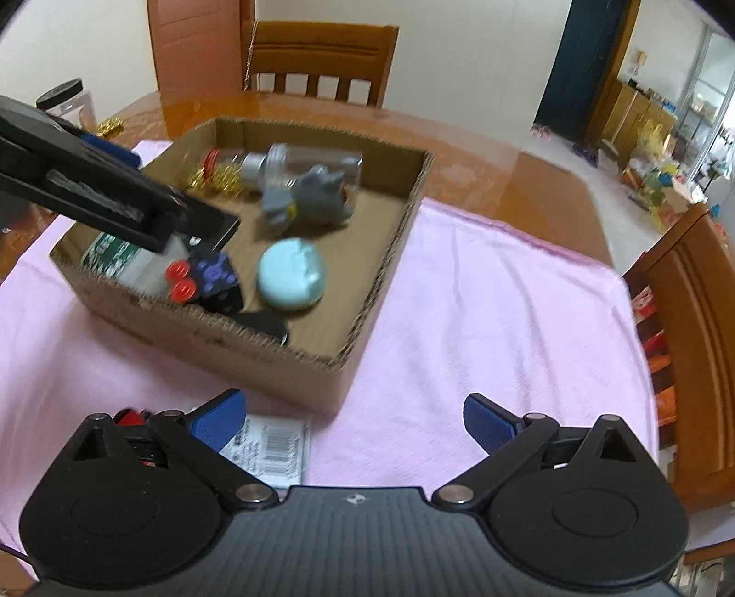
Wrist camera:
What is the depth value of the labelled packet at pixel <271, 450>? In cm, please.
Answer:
19.6 cm
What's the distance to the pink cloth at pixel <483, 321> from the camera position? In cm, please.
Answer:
27.4 cm
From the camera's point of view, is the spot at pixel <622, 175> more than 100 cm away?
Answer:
yes
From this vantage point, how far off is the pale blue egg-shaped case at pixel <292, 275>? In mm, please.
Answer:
235 mm
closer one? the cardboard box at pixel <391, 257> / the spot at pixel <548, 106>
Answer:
the cardboard box at pixel <391, 257>
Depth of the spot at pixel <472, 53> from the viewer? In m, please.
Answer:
1.371 m
